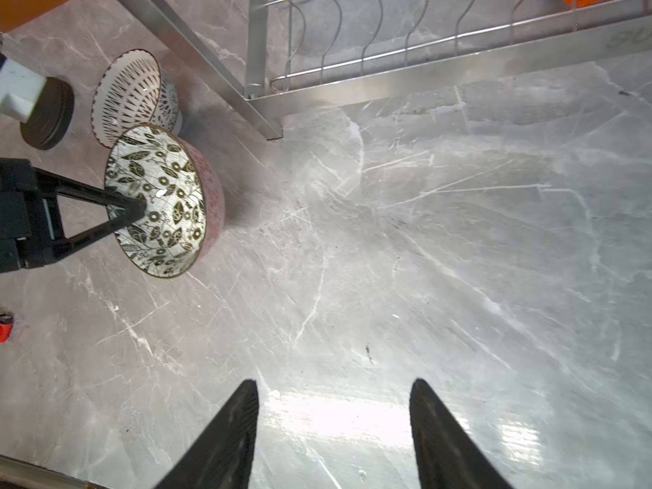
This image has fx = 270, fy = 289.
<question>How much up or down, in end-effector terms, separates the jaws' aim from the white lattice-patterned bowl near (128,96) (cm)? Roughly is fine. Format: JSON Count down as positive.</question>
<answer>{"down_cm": -8}</answer>
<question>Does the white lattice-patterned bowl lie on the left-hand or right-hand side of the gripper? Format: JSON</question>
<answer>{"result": "left"}</answer>
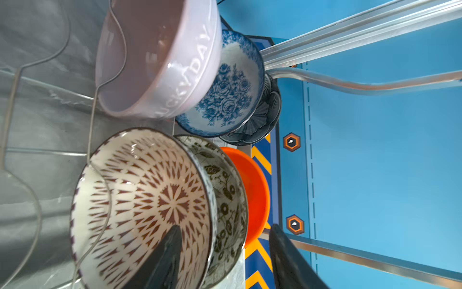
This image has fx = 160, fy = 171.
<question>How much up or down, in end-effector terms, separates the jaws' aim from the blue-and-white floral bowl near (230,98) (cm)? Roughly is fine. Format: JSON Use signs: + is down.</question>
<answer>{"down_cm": -4}</answer>
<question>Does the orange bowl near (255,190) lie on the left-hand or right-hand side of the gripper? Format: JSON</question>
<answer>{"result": "right"}</answer>
